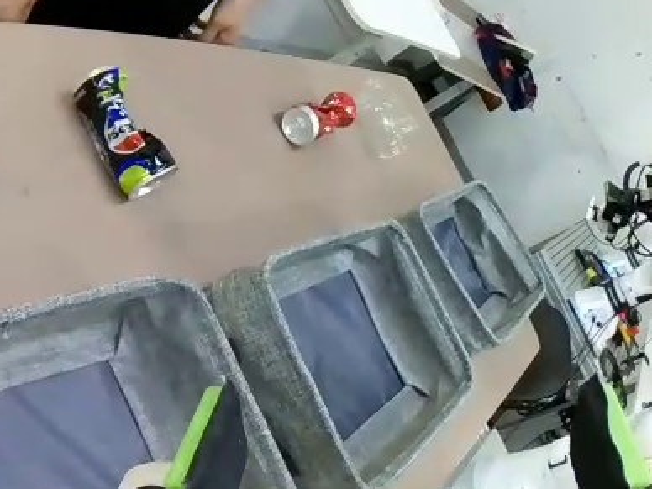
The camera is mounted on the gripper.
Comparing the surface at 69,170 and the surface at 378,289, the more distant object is the surface at 378,289.
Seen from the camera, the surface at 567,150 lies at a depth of 3367 mm.
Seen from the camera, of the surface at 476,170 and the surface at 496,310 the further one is the surface at 476,170.
